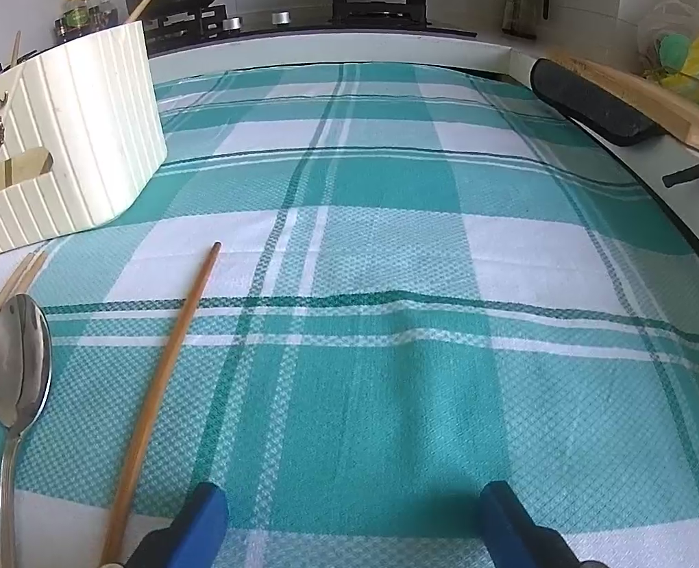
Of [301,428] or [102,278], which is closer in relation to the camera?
[301,428]

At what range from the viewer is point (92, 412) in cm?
13.2

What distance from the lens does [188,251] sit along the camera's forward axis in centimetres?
20.8

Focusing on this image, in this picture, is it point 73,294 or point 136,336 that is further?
point 73,294

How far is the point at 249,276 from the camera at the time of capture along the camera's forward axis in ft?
0.619

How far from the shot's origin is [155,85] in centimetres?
57.6

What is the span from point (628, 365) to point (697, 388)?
4.0cm

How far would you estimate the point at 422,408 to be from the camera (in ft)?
0.431

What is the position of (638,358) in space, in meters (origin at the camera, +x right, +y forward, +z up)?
(0.123, 0.147, -0.025)

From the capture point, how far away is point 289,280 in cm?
18.6

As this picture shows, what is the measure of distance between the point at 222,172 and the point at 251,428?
0.686ft

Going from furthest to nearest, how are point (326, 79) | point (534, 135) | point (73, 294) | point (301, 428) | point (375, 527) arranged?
point (326, 79) → point (534, 135) → point (73, 294) → point (301, 428) → point (375, 527)

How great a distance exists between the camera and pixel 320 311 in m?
0.170

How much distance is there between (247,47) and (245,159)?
38.2 cm

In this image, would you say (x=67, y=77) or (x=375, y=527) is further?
(x=67, y=77)

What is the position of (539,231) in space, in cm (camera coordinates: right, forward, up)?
(10.5, 21.9, 3.3)

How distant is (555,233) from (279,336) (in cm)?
16.2

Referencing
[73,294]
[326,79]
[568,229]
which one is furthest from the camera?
[326,79]

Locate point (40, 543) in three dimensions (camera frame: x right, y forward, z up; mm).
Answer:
(-104, 91, -78)

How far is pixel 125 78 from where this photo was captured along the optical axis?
9.12 inches

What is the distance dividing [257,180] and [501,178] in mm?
161

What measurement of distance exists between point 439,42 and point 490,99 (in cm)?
16.9

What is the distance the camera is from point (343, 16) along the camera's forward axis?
717 mm
